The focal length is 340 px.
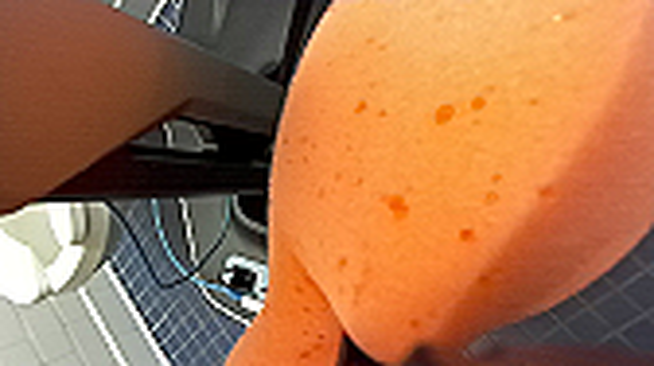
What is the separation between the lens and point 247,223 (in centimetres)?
44.7

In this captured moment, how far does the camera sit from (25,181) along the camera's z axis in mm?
112

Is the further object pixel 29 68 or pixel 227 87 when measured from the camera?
pixel 227 87

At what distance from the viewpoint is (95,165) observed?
0.140 m

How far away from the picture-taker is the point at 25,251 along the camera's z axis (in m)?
0.559

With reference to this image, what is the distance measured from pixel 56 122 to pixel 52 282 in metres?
0.564

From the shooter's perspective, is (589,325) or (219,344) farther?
(219,344)

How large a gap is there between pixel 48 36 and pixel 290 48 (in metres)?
0.405

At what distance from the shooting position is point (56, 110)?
4.58 inches

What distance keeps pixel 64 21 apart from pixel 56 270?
56.4 centimetres

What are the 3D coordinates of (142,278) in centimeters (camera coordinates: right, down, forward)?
(-51.7, 27.2, 99.7)

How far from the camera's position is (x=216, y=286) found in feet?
1.535

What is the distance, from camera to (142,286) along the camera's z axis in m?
1.000

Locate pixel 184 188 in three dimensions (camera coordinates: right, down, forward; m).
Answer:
(-0.070, 0.001, 0.179)

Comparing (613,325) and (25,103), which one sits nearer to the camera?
(25,103)

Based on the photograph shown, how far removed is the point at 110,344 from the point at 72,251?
56.7cm

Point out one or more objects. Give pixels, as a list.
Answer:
- orange-red soft sponge (457, 169)

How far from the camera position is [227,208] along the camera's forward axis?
48.1 centimetres
